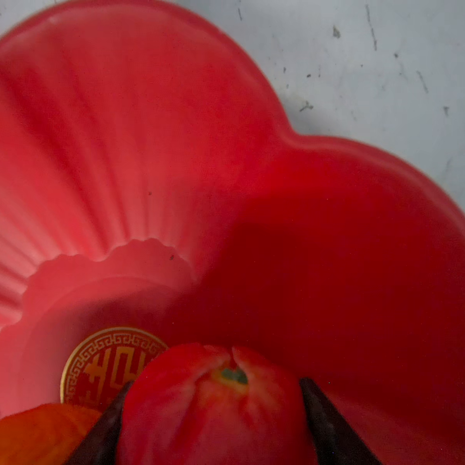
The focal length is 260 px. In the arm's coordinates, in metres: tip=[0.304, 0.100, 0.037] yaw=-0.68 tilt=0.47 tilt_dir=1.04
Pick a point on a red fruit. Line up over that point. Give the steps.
Red fruit: pixel (199, 403)
Going straight down, the gripper lands at: (215, 358)
Error right in the picture ≈ -0.001 m
Error up in the picture ≈ 0.012 m, ignoring height (the point only appears below the landing spot because of the viewpoint)
Picture right, in the arm's axes = (cos(yaw), sin(yaw)) = (cos(-0.68), sin(-0.68)) = (0.778, -0.629)
Picture up, in the arm's axes = (-sin(yaw), cos(yaw)) = (0.629, 0.778)
Move = error right * picture right + error up * picture up = -0.001 * (0.778, -0.629) + 0.012 * (0.629, 0.778) = (0.007, 0.010) m
Target = tip + move = (0.304, 0.100) + (0.007, 0.010) = (0.311, 0.110) m
Distance to move = sqrt(0.007^2 + 0.010^2) = 0.012 m
Lined up already (within 0.02 m)? 0.012 < 0.02, so yes
